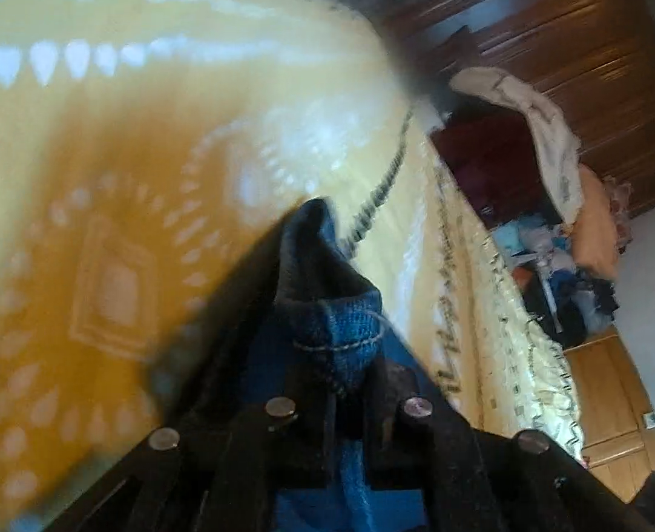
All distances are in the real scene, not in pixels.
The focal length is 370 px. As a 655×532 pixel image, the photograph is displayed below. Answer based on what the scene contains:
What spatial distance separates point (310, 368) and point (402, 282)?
0.916 ft

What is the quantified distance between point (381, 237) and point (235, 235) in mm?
211

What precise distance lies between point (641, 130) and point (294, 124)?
265.0 centimetres

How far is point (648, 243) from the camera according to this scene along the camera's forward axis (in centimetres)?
185.4

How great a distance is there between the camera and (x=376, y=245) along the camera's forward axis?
33.0 cm

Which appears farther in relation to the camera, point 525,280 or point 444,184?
point 525,280

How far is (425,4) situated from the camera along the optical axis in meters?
1.632

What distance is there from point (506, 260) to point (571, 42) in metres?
1.390

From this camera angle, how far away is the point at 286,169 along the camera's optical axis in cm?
22.4

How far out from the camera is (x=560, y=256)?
1718 millimetres

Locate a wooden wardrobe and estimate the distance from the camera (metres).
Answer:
[565,42], 1.548 metres

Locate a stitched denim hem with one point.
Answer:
(348, 331)

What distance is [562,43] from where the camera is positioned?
1.561 metres

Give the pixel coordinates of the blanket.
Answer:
[22, 150]

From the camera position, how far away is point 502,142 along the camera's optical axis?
5.011 feet

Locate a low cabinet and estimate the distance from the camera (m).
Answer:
[615,404], 1.335 m

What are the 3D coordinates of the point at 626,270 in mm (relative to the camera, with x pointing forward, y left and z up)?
(1851, -1926, -60)

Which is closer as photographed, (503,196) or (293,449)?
(293,449)

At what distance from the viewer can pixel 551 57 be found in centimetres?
162.6

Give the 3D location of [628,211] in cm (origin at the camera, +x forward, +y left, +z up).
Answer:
(191.2, -203.6, 34.5)

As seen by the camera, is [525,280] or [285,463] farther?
[525,280]
